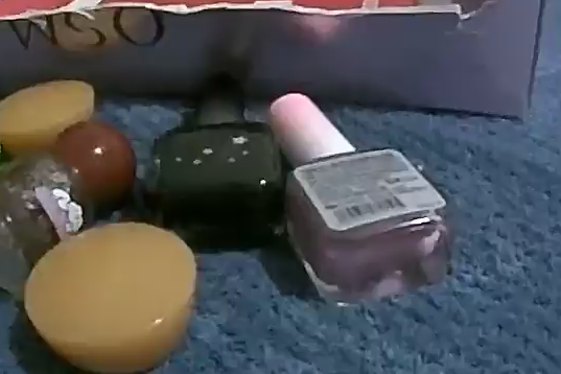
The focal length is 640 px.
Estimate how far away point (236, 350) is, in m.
0.14
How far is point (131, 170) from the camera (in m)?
0.17
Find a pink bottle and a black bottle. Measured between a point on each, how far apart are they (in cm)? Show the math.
Pink bottle: pixel (365, 218), depth ~ 14.0 cm
Black bottle: pixel (213, 185), depth ~ 15.2 cm
Offset across the image ~ 3.6 cm
Depth offset = 15.2 - 14.0 = 1.2 cm
Straight-line distance = sqrt(offset across the image**2 + depth offset**2) = sqrt(3.6**2 + 1.2**2) = 3.8 cm
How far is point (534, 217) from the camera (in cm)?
17.2
